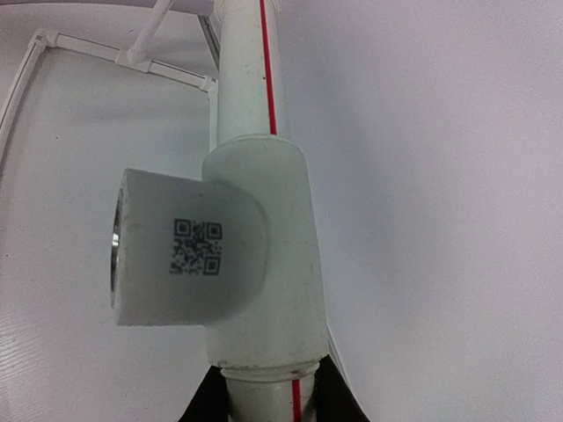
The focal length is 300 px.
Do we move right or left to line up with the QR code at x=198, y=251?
Looks like left.
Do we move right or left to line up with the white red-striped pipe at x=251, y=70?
Looks like left.
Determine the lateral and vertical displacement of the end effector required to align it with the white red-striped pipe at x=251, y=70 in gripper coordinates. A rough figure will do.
The gripper should go 1 cm left and 9 cm up.
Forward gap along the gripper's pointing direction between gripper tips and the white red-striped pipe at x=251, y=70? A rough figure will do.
5 cm from the fingertips.
